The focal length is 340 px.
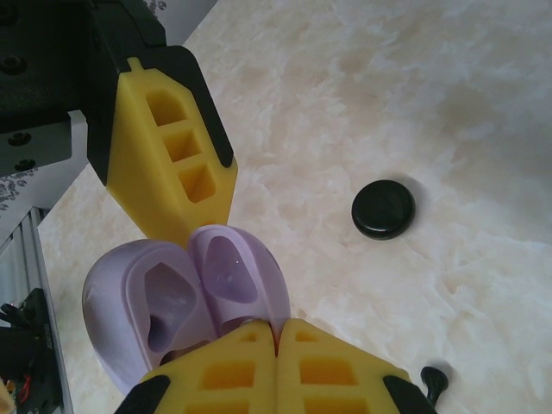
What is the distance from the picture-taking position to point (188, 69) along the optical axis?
103 mm

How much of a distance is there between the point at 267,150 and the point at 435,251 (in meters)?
0.206

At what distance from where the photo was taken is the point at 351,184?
306 mm

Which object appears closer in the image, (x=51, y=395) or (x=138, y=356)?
(x=138, y=356)

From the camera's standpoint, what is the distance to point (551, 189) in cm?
22.4

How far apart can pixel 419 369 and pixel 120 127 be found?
0.753 feet

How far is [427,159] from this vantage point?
0.277 meters

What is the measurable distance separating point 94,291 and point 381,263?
225 mm

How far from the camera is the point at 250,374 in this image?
0.068 meters

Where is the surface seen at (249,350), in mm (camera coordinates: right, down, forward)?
(-6, 30, 74)

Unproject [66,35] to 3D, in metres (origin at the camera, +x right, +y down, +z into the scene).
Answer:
(-0.062, -0.052, 0.100)

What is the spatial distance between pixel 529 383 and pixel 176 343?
8.45 inches

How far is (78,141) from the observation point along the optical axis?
0.640m

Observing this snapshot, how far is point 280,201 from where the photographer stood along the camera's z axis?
341 millimetres

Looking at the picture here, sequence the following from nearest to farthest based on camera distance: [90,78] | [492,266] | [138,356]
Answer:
[138,356], [90,78], [492,266]

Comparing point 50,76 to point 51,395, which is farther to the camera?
point 51,395

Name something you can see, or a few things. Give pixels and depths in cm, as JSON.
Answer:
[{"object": "open purple case", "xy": [147, 310], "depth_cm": 7.8}]

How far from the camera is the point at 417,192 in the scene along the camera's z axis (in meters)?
0.272
